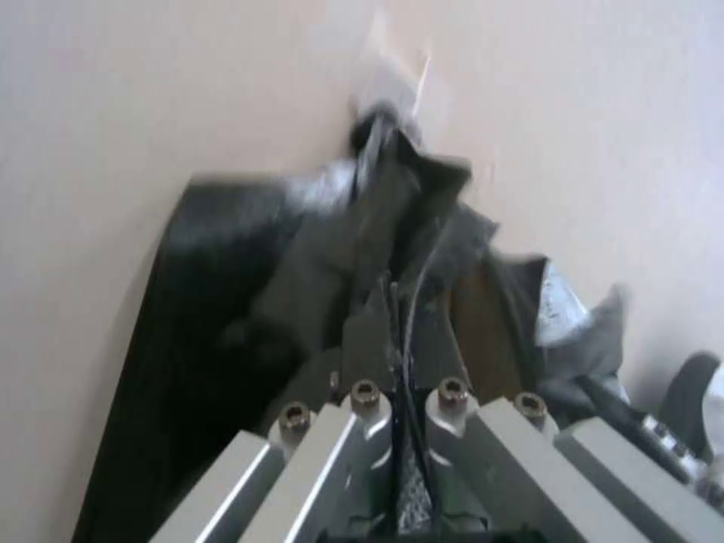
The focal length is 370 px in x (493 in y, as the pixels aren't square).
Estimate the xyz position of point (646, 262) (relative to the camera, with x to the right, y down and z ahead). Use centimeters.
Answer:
(50.4, -1.8, 64.4)

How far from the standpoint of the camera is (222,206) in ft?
0.861

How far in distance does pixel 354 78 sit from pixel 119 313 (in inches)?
8.98

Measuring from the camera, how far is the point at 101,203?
245mm

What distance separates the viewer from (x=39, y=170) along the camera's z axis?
22.3 centimetres

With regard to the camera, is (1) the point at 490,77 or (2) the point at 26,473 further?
(1) the point at 490,77

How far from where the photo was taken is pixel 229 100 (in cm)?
26.7

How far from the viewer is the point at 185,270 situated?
0.851 feet

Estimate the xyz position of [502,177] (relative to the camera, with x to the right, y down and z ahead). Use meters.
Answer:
(0.162, -0.085, 0.422)

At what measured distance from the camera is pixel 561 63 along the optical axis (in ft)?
1.377

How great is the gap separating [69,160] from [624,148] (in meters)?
0.639

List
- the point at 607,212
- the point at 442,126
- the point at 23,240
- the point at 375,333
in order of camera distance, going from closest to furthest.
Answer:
1. the point at 375,333
2. the point at 23,240
3. the point at 442,126
4. the point at 607,212

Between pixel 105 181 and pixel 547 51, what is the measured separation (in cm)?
43.3

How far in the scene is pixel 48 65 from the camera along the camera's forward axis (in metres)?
0.212

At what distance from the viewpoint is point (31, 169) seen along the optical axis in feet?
0.725

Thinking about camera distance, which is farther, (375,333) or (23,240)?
(23,240)

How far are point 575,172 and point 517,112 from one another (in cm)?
13.9

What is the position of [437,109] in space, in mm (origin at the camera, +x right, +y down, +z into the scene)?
(74, -120, 353)

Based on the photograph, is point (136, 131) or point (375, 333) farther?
point (136, 131)

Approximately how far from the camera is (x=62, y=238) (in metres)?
0.239

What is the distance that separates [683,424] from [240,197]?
87.4cm

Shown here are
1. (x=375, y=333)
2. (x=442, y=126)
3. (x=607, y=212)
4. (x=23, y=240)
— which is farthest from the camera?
(x=607, y=212)

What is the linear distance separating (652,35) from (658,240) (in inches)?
11.13
